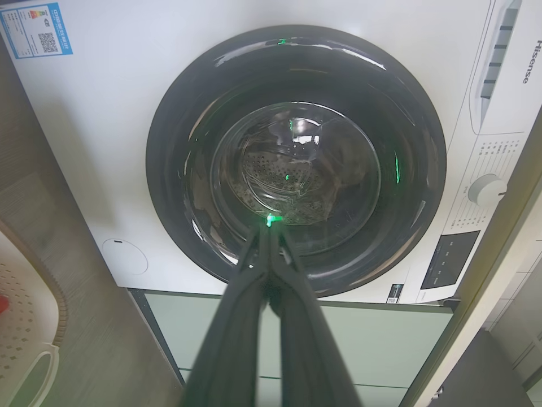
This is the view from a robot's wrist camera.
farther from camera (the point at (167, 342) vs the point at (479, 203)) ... the point at (167, 342)
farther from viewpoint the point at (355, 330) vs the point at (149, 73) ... the point at (355, 330)
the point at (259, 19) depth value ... 0.36 meters
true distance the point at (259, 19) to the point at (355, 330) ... 0.72 meters
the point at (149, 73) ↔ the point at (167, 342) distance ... 0.86 meters
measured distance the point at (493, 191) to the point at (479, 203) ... 0.03 meters
